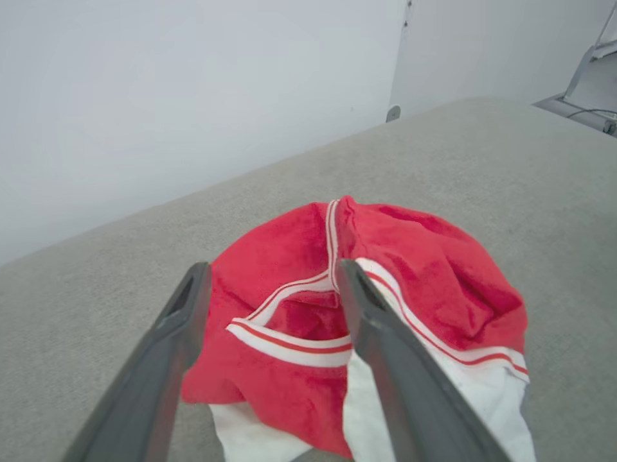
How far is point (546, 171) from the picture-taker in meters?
0.41

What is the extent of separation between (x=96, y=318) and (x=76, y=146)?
27.8cm

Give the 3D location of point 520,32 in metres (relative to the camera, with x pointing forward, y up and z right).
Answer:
(0.855, 0.533, 0.569)

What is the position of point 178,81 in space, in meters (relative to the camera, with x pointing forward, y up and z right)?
(0.445, 0.223, -0.193)

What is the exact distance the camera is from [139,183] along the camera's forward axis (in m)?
0.49

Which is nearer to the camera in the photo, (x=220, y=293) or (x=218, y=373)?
(x=218, y=373)

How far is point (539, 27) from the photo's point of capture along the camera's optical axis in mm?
889

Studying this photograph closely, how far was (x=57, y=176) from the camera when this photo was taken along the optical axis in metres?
0.41

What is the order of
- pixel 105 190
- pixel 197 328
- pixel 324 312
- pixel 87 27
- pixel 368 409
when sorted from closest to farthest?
1. pixel 197 328
2. pixel 368 409
3. pixel 324 312
4. pixel 87 27
5. pixel 105 190

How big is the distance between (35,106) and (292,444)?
47.6cm

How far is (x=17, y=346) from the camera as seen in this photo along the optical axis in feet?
0.84

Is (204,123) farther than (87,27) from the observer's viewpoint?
Yes

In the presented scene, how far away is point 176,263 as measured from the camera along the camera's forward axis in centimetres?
32.0

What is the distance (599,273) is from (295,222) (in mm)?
285

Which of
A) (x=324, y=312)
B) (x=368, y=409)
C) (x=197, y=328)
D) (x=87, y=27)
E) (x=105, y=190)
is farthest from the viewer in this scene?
(x=105, y=190)

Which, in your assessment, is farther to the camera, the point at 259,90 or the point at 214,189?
the point at 259,90

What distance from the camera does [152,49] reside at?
403 mm

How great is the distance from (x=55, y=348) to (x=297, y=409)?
223mm

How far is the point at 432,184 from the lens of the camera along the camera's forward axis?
394 millimetres

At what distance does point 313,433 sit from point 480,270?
147 millimetres

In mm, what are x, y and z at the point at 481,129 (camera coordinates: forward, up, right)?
(489, 152, 258)

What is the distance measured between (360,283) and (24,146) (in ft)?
1.64

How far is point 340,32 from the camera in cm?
55.5
